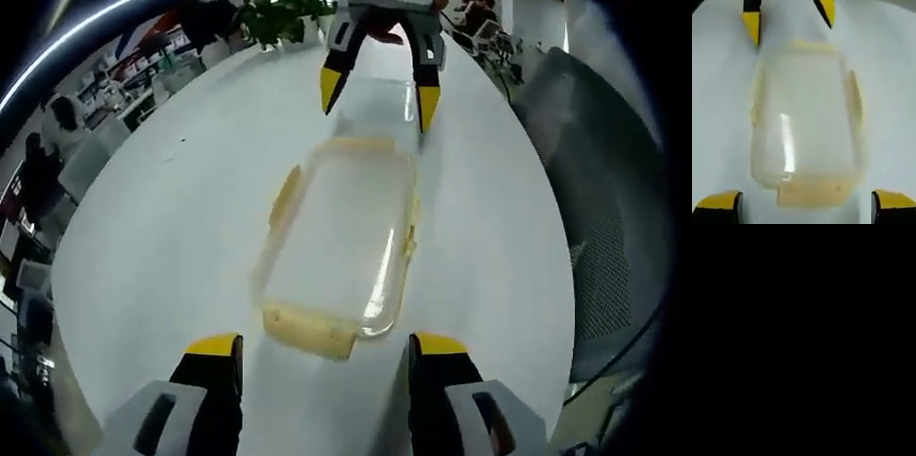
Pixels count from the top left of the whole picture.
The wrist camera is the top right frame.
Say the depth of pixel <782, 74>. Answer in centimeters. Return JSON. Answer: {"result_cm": 21.7}
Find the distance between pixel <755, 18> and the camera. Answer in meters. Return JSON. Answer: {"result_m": 0.200}
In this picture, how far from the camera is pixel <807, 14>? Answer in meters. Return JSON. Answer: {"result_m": 0.306}
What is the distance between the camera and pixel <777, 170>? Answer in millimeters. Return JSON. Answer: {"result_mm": 158}
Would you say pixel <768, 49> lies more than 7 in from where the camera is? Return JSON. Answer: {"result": true}
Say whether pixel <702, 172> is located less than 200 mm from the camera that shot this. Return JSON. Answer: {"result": true}
